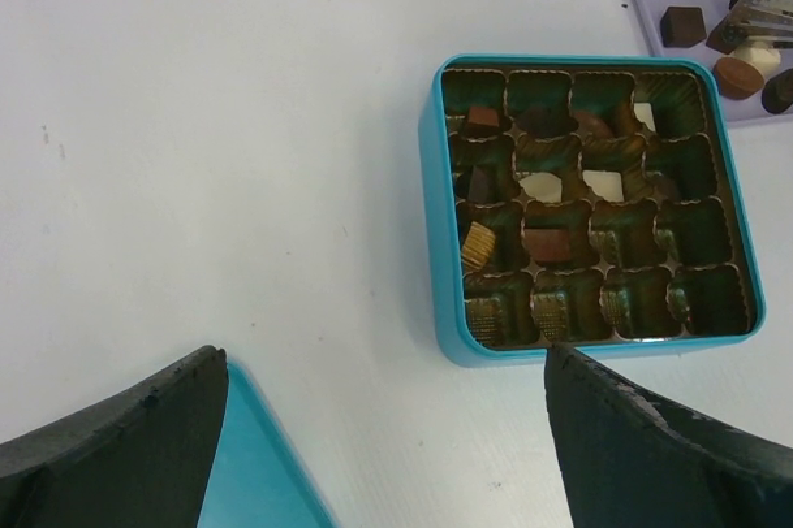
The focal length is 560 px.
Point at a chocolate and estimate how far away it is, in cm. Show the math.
Pixel: (684, 20)
Edges: (660, 27), (705, 27)
Span in pixels = 705 - 660 = 45 px
True span: about 3.1 cm
Depth = focal length * true span / span in pixels = 560 * 3.1 / 45 = 38.6 cm
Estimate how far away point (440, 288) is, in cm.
33.5
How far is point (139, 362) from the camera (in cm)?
32.8
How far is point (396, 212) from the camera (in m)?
0.368
